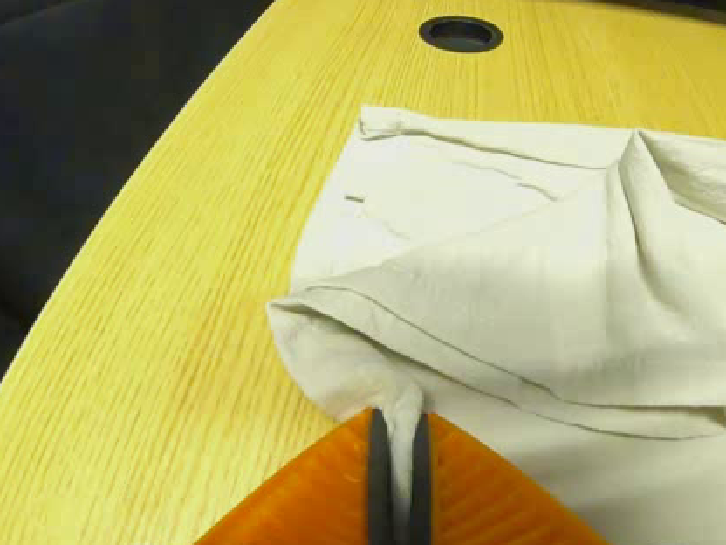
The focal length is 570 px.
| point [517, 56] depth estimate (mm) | 312 |
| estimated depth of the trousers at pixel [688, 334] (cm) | 17 |
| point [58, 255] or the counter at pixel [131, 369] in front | counter at pixel [131, 369] |
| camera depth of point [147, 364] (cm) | 19 |
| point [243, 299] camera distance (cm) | 21 |
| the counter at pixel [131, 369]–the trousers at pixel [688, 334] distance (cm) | 20 |
